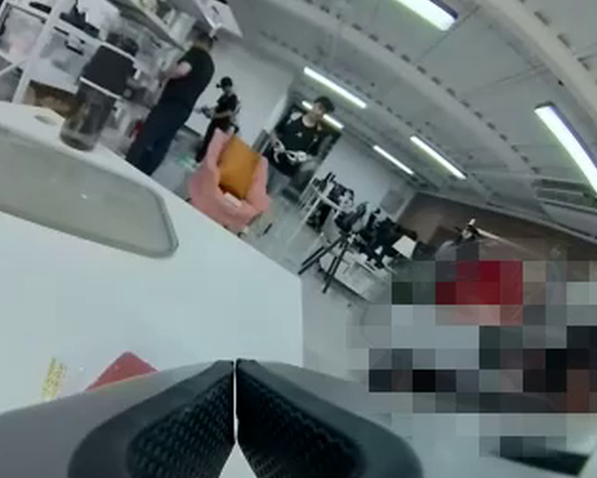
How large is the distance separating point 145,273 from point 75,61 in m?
2.081

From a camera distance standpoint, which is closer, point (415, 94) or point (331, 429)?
point (331, 429)

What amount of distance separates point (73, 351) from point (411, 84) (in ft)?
13.753

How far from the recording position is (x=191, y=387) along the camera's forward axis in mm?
83

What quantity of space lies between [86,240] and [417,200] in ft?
19.173

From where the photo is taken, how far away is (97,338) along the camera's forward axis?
0.664 feet

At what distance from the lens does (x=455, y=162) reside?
493.0cm

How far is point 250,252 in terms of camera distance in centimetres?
60.0

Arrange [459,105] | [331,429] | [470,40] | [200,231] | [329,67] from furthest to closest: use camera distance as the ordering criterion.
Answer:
1. [329,67]
2. [459,105]
3. [470,40]
4. [200,231]
5. [331,429]

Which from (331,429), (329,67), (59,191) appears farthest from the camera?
(329,67)

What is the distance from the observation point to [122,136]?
2749mm

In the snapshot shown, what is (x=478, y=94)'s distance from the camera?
3035 millimetres

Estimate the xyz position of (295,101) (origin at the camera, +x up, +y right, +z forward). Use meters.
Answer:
(2.452, 0.015, 4.890)

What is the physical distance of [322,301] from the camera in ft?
9.720

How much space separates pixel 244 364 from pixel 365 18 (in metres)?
3.854

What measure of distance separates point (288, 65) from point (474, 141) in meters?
3.255

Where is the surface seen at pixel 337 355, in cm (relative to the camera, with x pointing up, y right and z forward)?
(-89.8, 32.0, 221.8)

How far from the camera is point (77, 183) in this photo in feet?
1.195

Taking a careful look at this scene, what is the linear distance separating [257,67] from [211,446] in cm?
549.5

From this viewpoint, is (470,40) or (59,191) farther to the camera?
(470,40)

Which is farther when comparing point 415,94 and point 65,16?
point 415,94

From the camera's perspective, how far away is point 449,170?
16.693ft

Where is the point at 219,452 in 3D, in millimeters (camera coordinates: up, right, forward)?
(-79, -25, 91)
